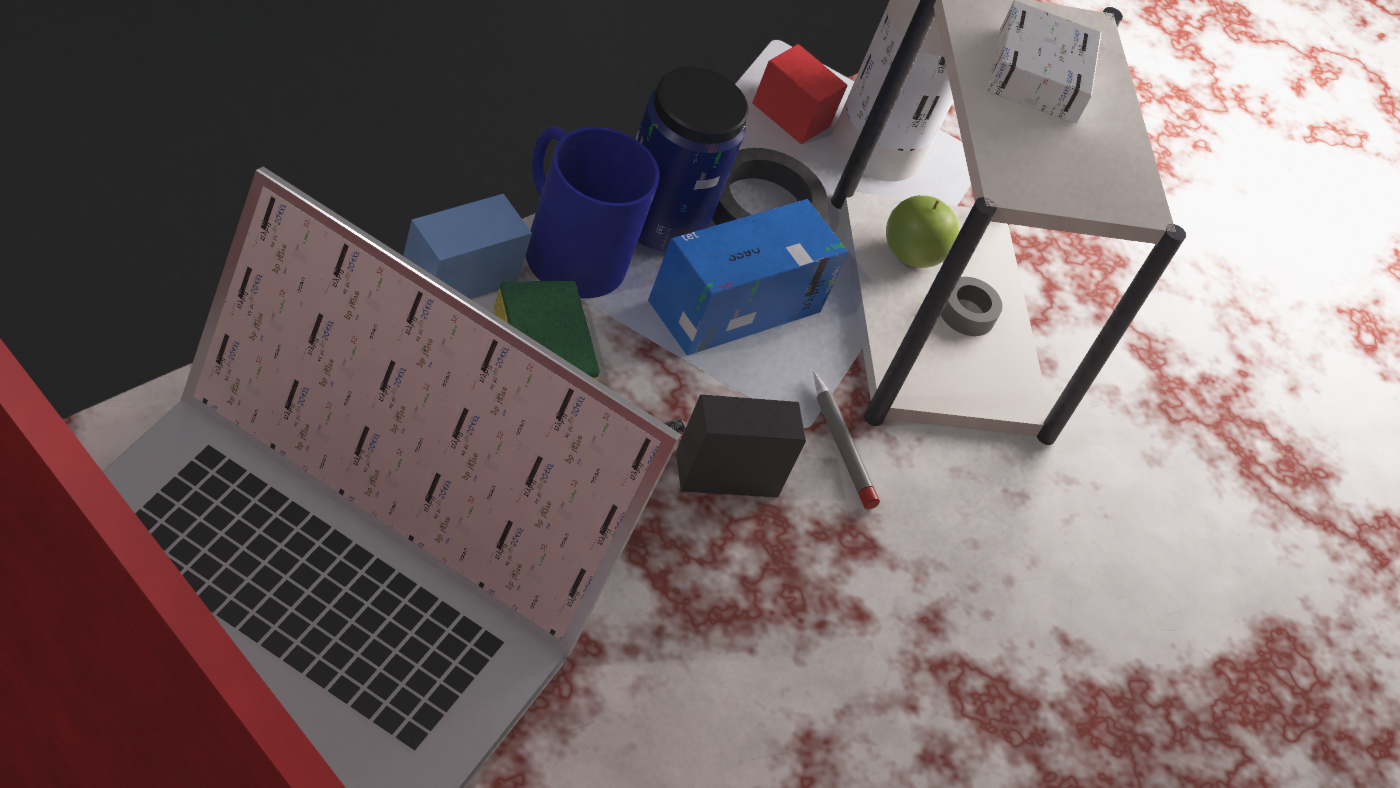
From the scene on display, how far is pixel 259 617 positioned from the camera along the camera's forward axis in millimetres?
1483

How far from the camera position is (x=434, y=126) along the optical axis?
116.77 inches

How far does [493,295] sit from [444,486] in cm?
27.3

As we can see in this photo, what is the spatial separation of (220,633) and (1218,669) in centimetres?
96.3

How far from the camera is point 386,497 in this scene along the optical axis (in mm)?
1538

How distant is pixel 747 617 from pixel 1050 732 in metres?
0.245

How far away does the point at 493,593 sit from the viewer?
1.534 meters

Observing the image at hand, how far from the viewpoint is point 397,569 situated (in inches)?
60.54

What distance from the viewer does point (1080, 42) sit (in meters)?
1.677

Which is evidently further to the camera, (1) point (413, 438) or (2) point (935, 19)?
(2) point (935, 19)

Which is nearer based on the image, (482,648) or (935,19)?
(482,648)

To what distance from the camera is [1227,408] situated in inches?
74.29

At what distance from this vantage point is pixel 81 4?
2932mm

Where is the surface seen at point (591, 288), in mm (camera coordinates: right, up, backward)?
(-89, 87, -1758)

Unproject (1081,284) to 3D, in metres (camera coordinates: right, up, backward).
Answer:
(0.346, 0.099, -1.938)

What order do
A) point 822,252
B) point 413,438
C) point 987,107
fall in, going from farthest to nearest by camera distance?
point 822,252
point 987,107
point 413,438

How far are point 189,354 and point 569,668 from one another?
1.220 metres
